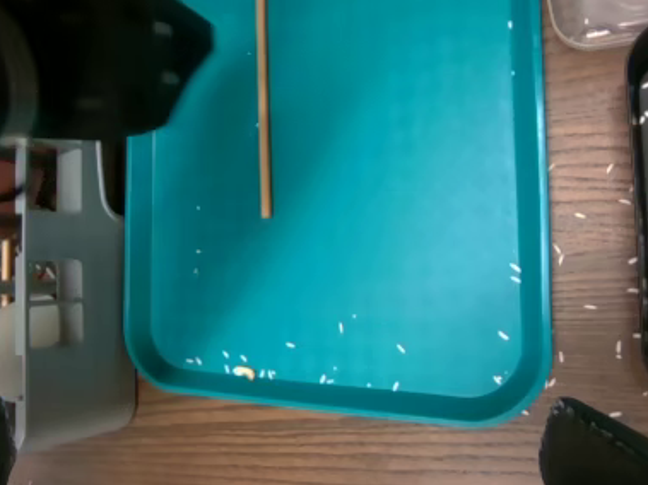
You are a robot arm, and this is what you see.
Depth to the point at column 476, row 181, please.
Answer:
~345 mm
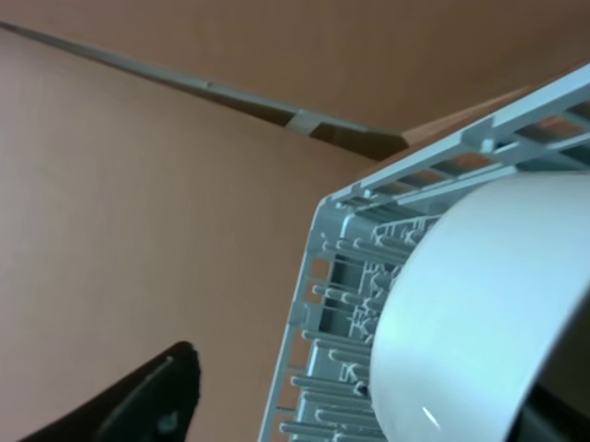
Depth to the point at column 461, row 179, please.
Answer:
~287 mm
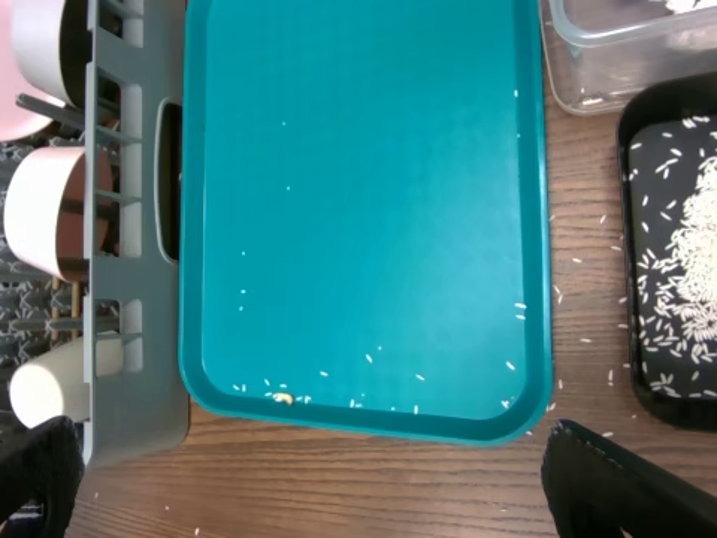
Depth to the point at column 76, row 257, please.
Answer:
~368 mm
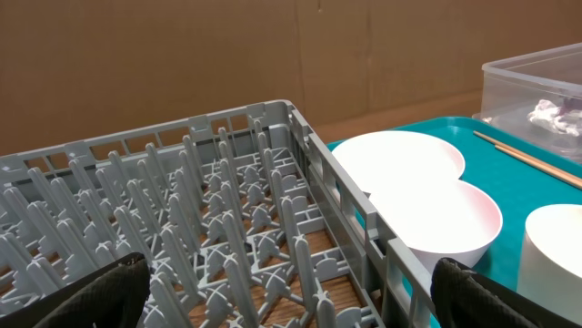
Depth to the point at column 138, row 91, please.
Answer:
~516 mm
